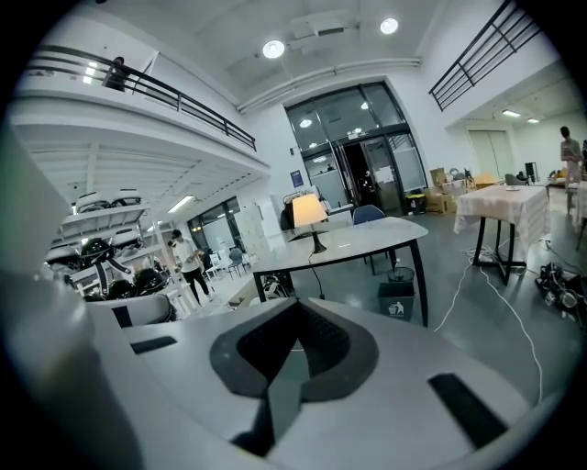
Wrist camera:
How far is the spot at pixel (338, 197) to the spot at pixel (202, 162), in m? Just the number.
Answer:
3.464
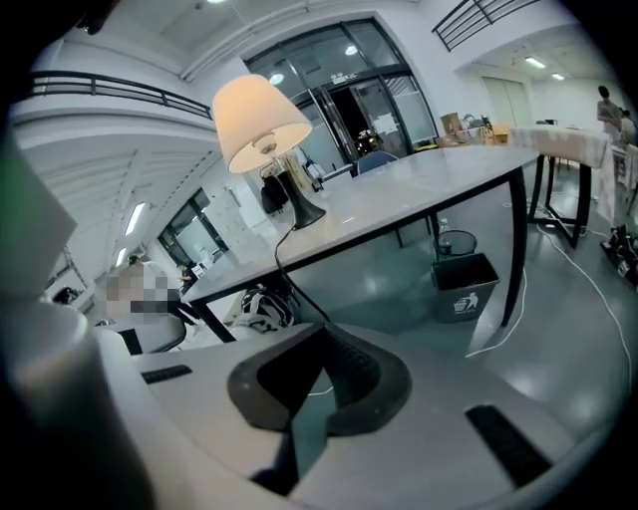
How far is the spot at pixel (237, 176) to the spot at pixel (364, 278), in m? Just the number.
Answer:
3.213
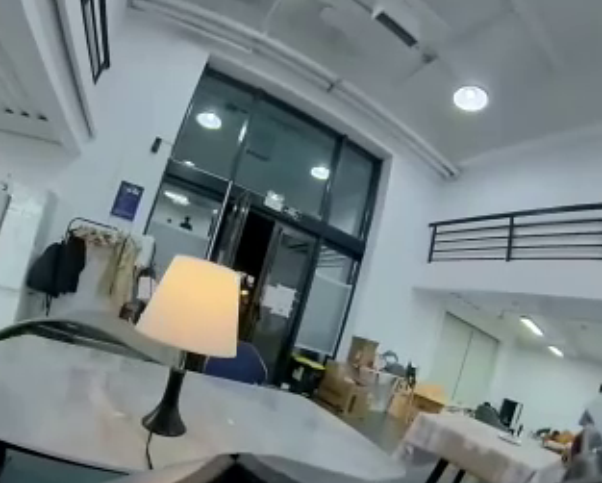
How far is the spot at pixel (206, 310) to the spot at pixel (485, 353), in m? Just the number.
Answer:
7.447
